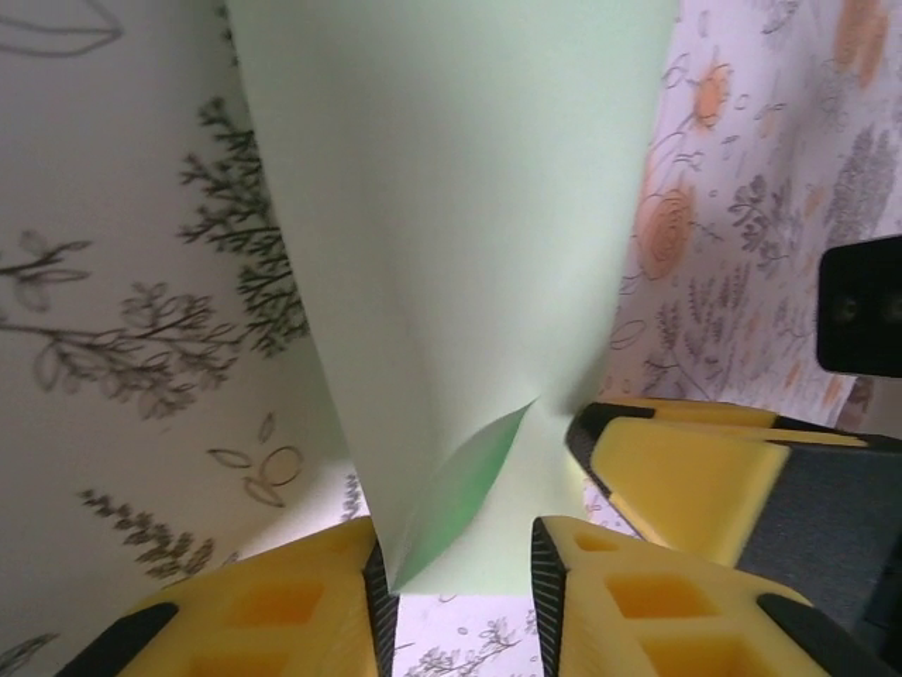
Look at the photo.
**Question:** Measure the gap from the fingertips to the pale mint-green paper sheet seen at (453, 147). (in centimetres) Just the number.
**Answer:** 6.7

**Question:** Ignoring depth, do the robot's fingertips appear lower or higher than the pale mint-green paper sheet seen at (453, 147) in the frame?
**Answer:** lower

